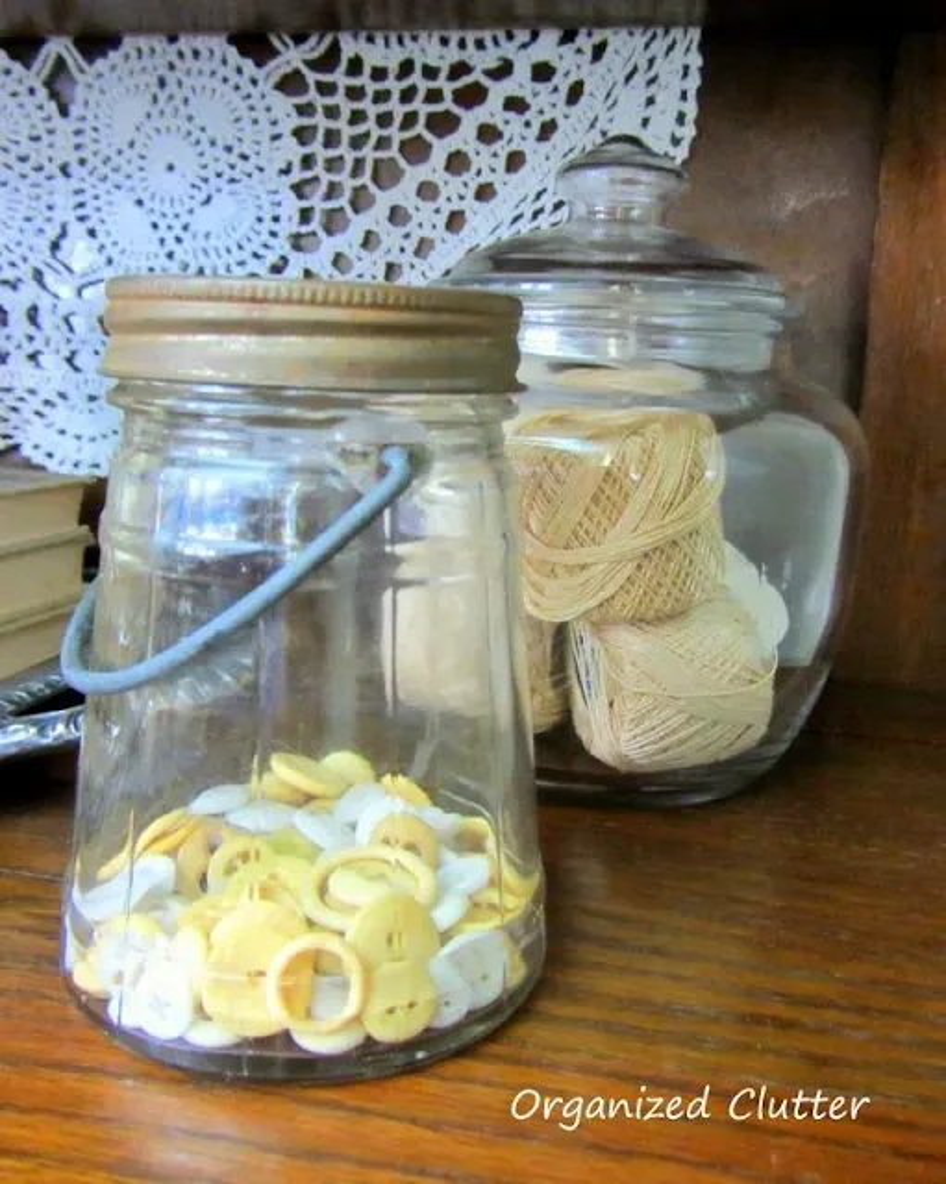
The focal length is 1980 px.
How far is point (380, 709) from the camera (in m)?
0.40
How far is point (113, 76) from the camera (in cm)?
58.9
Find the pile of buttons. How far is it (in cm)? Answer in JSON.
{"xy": [304, 914], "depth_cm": 34.6}
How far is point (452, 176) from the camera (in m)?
0.58
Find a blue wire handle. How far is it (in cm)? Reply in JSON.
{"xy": [245, 604], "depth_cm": 33.7}
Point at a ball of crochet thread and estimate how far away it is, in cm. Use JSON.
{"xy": [619, 513], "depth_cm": 43.6}
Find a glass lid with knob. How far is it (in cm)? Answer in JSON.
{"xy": [630, 276], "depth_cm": 46.0}
